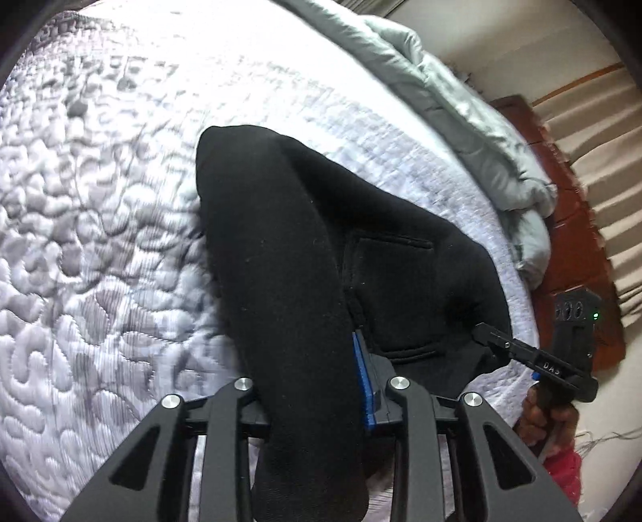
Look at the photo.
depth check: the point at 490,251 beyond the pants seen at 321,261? Yes
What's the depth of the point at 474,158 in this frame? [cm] About 69.1 centimetres
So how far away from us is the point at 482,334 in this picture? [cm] About 24.0 centimetres
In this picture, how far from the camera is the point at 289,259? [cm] About 10.1 centimetres
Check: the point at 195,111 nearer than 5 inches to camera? No
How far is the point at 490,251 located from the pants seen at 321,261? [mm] About 636 millimetres
